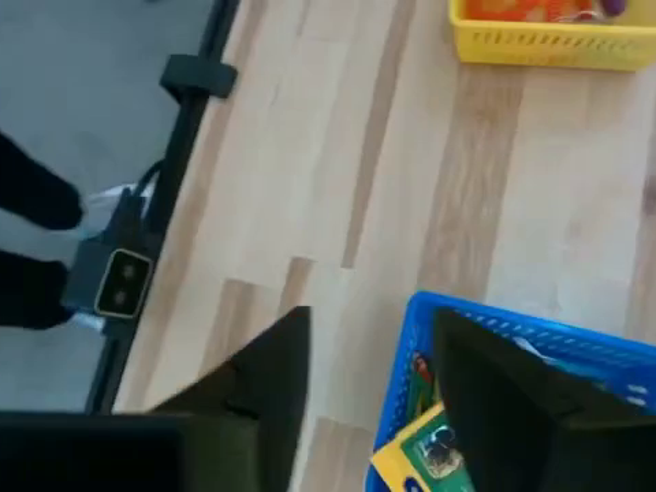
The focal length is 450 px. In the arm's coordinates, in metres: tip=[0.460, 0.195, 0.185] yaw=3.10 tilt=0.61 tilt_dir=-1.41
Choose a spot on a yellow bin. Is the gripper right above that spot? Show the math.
Yellow bin: at (637, 34)
Where the gripper would land: (386, 344)
Gap right in the picture ≈ 0.152 m
Gap up in the picture ≈ 0.176 m
Picture right, in the arm's axes = (cos(yaw), sin(yaw)) = (cos(3.10), sin(3.10)) = (-0.999, 0.042)
Picture up, in the arm's axes = (-sin(yaw), cos(yaw)) = (-0.042, -0.999)
Move = gap right × picture right + gap up × picture up = 0.152 × (-0.999, 0.042) + 0.176 × (-0.042, -0.999) = (-0.159, -0.169) m
New position = tip + move = (0.460, 0.195) + (-0.159, -0.169) = (0.301, 0.026) m
Distance to move = √((-0.159)² + (-0.169)²) = 0.232 m
Lined up (within 0.02 m)? 0.232 ≥ 0.02, so no
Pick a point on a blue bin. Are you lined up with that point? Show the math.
Blue bin: at (655, 376)
Where the gripper would land: (386, 344)
Gap right in the picture ≈ 0.142 m
Gap up in the picture ≈ -0.017 m
Picture right, in the arm's axes = (cos(yaw), sin(yaw)) = (cos(3.10), sin(3.10)) = (-0.999, 0.042)
Picture up, in the arm's axes = (-sin(yaw), cos(yaw)) = (-0.042, -0.999)
Move = gap right × picture right + gap up × picture up = 0.142 × (-0.999, 0.042) + (-0.017) × (-0.042, -0.999) = (-0.141, 0.023) m
New position = tip + move = (0.460, 0.195) + (-0.141, 0.023) = (0.319, 0.218) m
Distance to move = √((-0.141)² + 0.023²) = 0.143 m
Lined up (within 0.02 m)? 0.143 ≥ 0.02, so no
